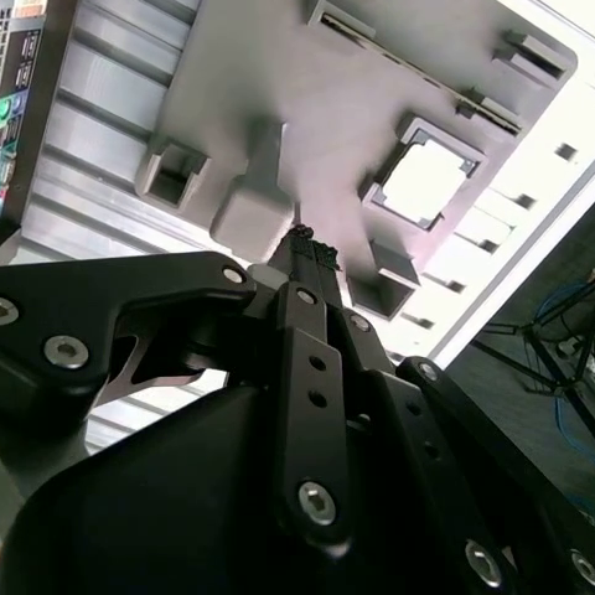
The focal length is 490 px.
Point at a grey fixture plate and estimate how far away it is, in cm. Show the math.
Position in the image: (254, 65)
Endpoints: (182, 56), (500, 166)
Apparent span = √((500 - 182)² + (166 - 56)²) = 336 px
Physical span ≈ 21.8 cm
Depth = focal length × physical span / apparent span = 490 × 21.8 / 336 = 31.8 cm
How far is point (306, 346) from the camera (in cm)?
9.7
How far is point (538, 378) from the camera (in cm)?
108.1
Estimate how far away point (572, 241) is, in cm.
125.9
